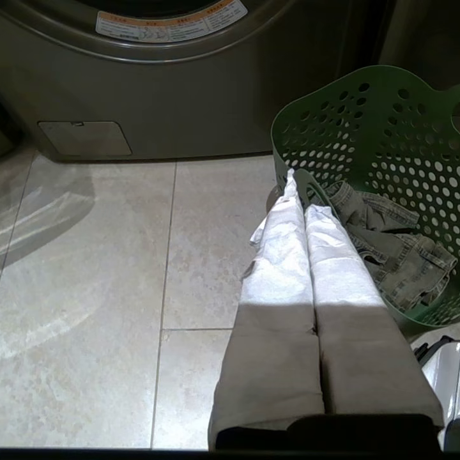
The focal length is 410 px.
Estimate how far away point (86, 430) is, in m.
0.699
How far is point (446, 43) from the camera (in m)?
0.666
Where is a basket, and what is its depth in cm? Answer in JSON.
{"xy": [365, 133], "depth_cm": 76.9}
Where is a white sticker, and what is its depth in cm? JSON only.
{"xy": [191, 26], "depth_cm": 64.1}
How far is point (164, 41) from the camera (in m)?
0.660
